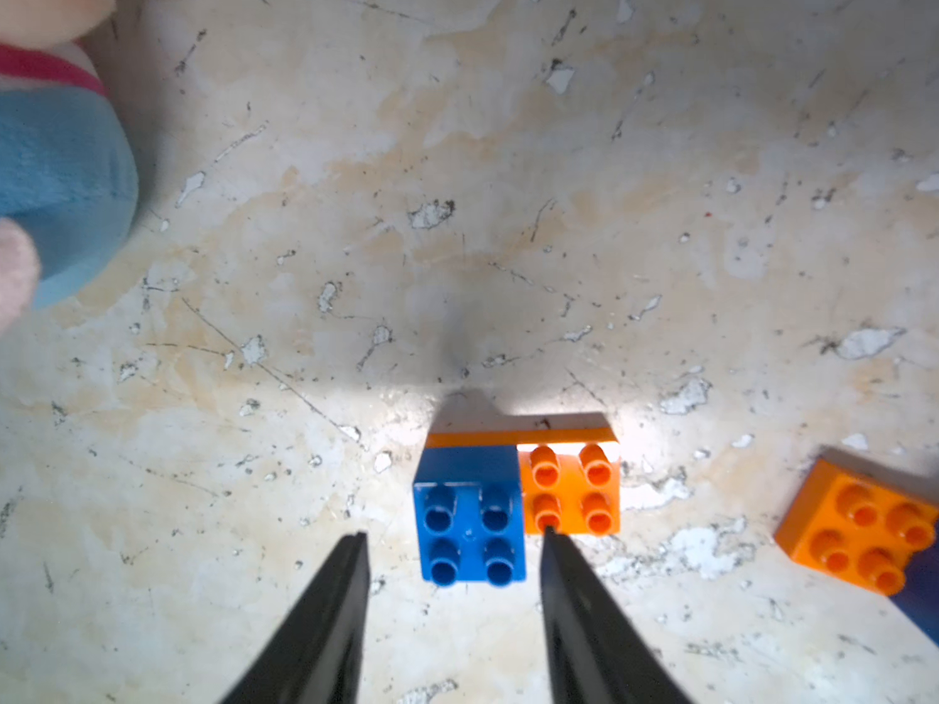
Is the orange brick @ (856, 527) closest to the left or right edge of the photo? right
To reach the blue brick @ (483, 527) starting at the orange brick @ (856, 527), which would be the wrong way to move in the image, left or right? right
